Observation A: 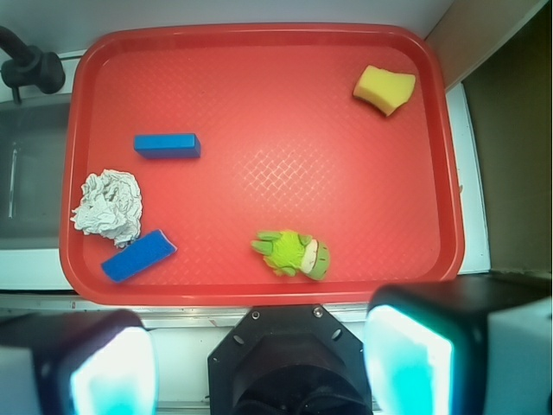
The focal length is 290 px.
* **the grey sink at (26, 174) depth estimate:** 30.5 centimeters
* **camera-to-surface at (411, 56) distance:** 31.2 centimeters
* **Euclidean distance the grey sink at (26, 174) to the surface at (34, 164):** 1.5 centimeters
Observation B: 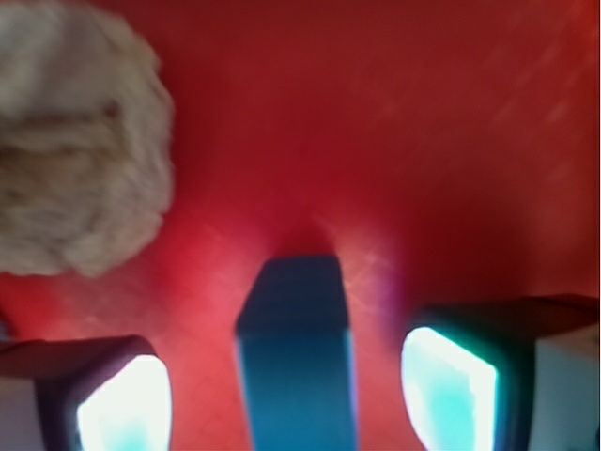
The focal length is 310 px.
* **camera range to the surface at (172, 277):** 7.3 centimeters
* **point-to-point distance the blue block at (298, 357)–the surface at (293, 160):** 3.9 centimeters
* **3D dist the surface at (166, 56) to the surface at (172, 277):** 4.8 centimeters
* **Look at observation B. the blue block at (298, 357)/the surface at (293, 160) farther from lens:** the surface at (293, 160)
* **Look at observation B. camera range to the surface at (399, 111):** 5.9 centimeters
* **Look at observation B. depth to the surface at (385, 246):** 6.6 centimeters
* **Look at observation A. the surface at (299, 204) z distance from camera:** 29.4 centimeters
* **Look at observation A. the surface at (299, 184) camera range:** 29.7 centimeters
